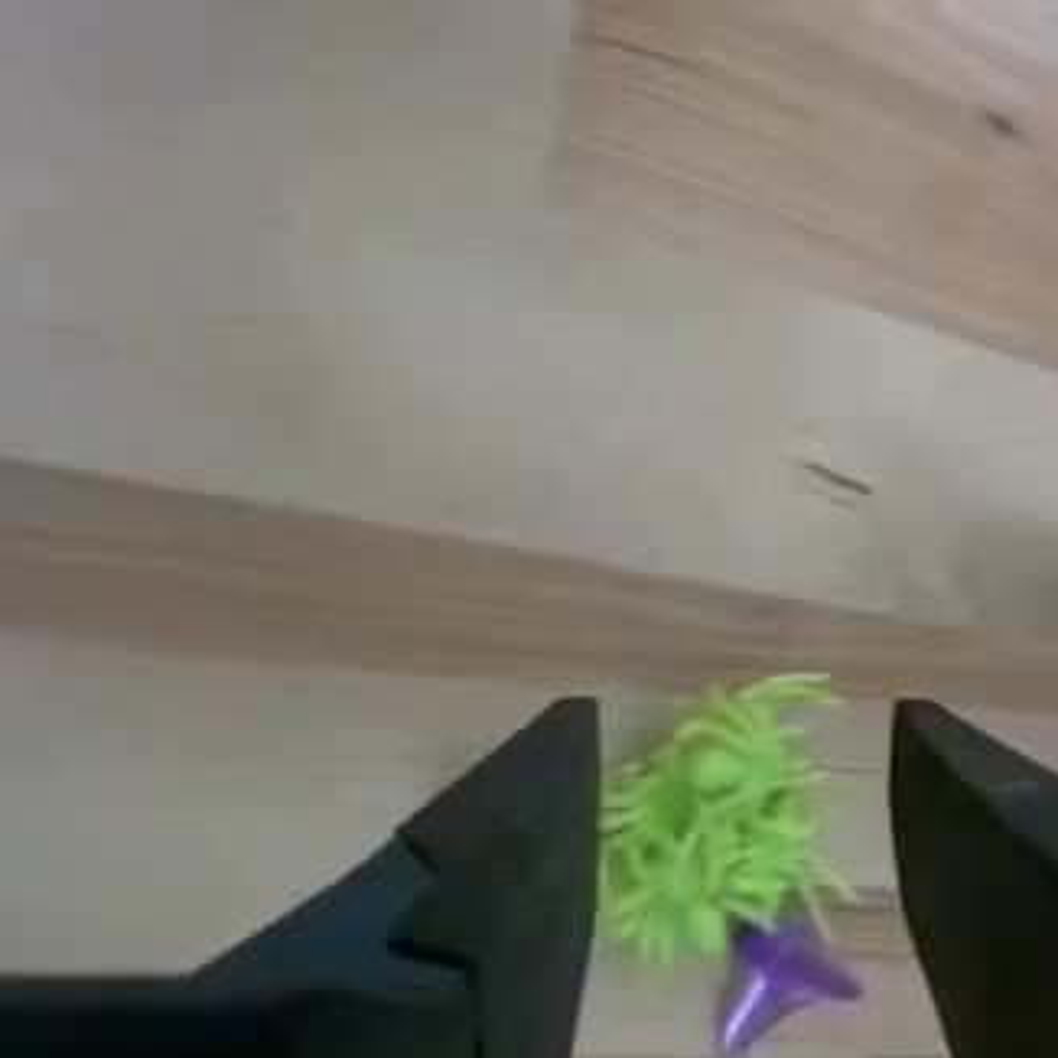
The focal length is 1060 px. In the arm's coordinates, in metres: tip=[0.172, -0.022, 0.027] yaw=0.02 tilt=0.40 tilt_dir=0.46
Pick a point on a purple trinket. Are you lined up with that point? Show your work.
Purple trinket: at (779, 974)
Spot straight below the gripper: (637, 658)
Offset right in the picture ≈ 0.023 m
Offset up in the picture ≈ -0.053 m
Picture right, in the arm's axes = (cos(yaw), sin(yaw)) = (cos(0.02), sin(0.02)) = (1.000, 0.020)
Picture up, in the arm's axes = (-sin(yaw), cos(yaw)) = (-0.020, 1.000)
Move = offset right · picture right + offset up · picture up = 0.023 · (1.000, 0.020) + (-0.053) · (-0.020, 1.000) = (0.024, -0.053) m
Goal = tip + move = (0.172, -0.022) + (0.024, -0.053) = (0.196, -0.075) m
Distance to move = √(0.024² + (-0.053)²) = 0.058 m
Lined up (within 0.02 m)? 0.058 ≥ 0.02, so no
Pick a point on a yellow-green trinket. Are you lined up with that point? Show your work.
Yellow-green trinket: at (724, 808)
Spot straight below the gripper: (637, 658)
Offset right in the picture ≈ 0.013 m
Offset up in the picture ≈ -0.023 m
Picture right, in the arm's axes = (cos(yaw), sin(yaw)) = (cos(0.02), sin(0.02)) = (1.000, 0.020)
Picture up, in the arm's axes = (-sin(yaw), cos(yaw)) = (-0.020, 1.000)
Move = offset right · picture right + offset up · picture up = 0.013 · (1.000, 0.020) + (-0.023) · (-0.020, 1.000) = (0.013, -0.023) m
Goal = tip + move = (0.172, -0.022) + (0.013, -0.023) = (0.185, -0.045) m
Distance to move = √(0.013² + (-0.023)²) = 0.026 m
Lined up (within 0.02 m)? 0.026 ≥ 0.02, so no
